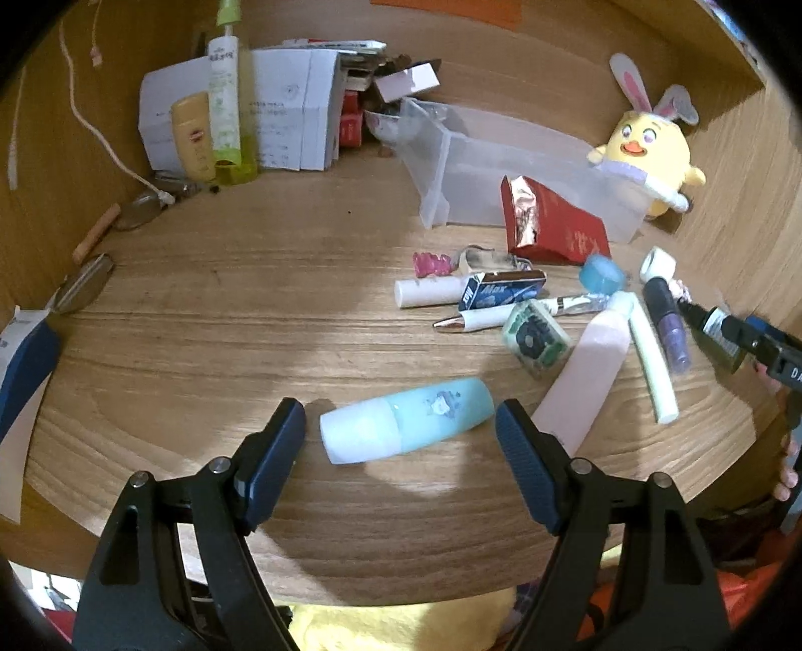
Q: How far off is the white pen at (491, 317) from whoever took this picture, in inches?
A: approximately 6.4 inches
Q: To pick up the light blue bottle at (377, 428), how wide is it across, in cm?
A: approximately 2.3 centimetres
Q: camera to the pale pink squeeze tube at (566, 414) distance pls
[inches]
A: approximately 4.9 inches
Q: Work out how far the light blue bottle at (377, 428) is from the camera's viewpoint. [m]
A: approximately 0.109 metres
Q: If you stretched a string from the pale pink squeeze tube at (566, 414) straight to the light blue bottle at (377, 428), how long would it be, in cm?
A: approximately 8.8 centimetres
